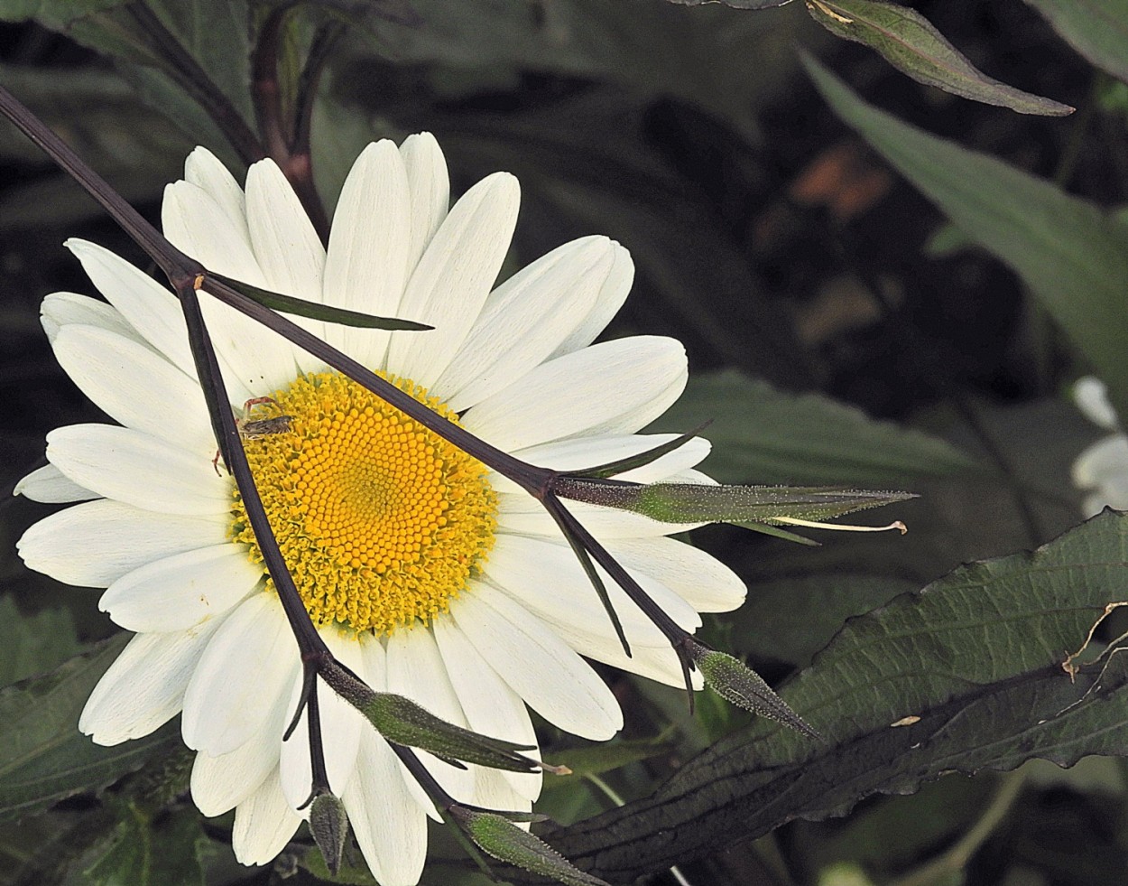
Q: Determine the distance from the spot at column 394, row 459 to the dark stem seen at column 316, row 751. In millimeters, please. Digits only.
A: 38
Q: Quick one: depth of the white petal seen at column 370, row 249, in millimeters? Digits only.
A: 150
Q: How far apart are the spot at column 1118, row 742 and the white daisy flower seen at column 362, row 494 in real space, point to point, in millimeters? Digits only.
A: 71
